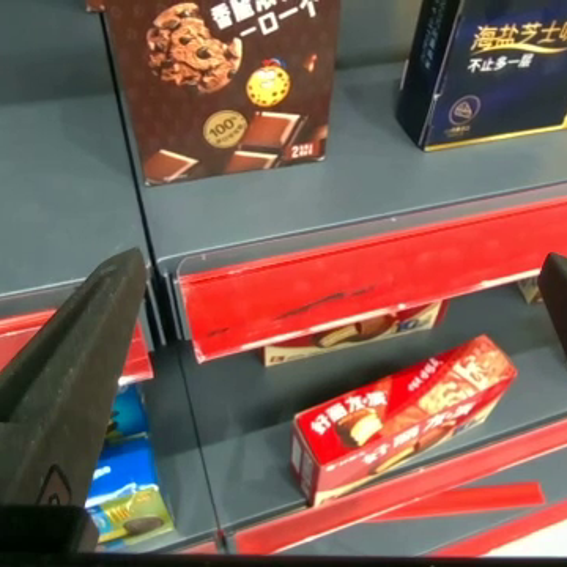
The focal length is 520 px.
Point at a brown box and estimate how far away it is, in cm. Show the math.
Pixel: (226, 62)
Endpoints: (123, 92), (329, 92)
Size in pixels = 329 − 123 = 206 px
Physical size ≈ 8.0 cm
Depth = focal length × physical size ÷ size in pixels = 520 × 8.0 ÷ 206 = 20.2 cm
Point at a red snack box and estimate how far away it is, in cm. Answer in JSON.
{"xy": [363, 432], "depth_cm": 46.5}
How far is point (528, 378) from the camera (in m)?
0.61
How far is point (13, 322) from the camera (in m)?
0.19
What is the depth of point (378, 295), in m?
0.22
